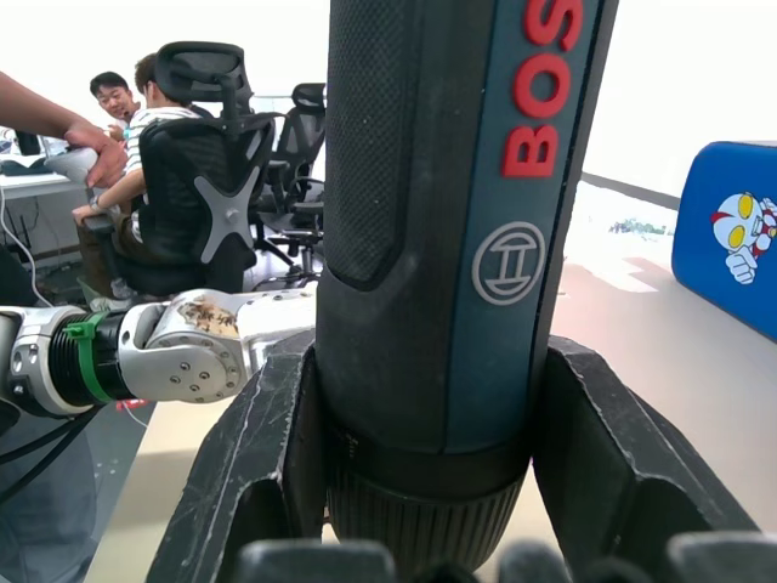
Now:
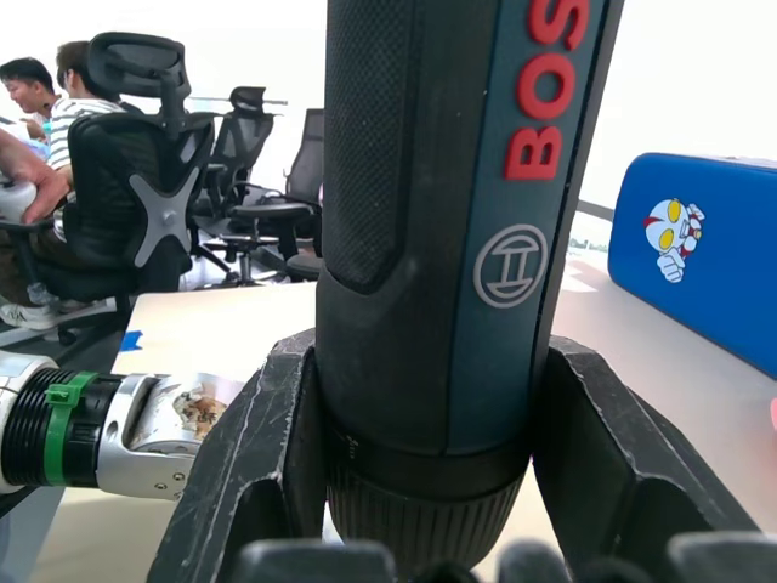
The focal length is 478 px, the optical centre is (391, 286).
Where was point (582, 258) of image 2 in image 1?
[644, 254]
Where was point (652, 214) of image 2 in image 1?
[721, 209]
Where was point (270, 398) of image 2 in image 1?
on the gripper
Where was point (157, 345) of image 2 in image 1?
hidden
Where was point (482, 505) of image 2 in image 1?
on the gripper
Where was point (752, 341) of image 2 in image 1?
out of view
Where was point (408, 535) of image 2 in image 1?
on the gripper
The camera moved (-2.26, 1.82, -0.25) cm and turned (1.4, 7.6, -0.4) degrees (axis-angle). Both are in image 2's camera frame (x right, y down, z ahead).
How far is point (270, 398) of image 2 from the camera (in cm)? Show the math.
In image 1: it moves with the camera, so can't triangulate
Estimated depth ≈ 6.6 cm
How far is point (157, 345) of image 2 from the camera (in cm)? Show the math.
In image 1: hidden, so can't triangulate
Estimated depth ≈ 47.9 cm
